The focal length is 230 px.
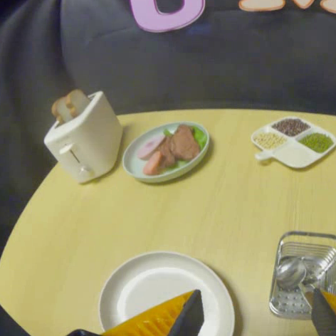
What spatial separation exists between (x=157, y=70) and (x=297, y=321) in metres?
0.83

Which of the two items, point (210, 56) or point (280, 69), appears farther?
point (210, 56)

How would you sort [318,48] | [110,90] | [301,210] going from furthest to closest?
[110,90]
[318,48]
[301,210]

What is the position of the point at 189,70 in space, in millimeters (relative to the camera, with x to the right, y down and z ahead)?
(37, -350, 679)

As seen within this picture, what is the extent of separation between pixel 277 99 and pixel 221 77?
184 mm

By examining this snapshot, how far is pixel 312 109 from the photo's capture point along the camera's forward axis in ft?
1.89

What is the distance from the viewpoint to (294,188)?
0.37m

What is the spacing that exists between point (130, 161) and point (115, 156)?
6.3cm

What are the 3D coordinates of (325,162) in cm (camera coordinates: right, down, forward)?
(30.5, -2.2, 38.5)

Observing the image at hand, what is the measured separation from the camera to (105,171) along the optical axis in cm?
58.3

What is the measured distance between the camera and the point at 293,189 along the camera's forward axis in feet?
1.21

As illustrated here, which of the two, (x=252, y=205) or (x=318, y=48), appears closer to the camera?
(x=252, y=205)

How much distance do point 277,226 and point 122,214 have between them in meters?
0.31

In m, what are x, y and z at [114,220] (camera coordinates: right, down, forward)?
(-0.117, 0.115, 0.469)

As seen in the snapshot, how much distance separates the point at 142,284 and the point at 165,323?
0.864ft

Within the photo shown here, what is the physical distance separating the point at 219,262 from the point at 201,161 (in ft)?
0.83

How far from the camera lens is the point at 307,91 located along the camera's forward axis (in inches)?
21.60

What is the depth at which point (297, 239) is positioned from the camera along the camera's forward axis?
301mm

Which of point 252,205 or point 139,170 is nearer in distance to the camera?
point 252,205

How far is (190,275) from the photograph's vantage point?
1.017 ft

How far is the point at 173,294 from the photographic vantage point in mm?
298

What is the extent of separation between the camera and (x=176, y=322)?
9.3 centimetres

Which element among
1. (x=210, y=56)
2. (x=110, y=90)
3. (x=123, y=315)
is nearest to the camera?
(x=123, y=315)
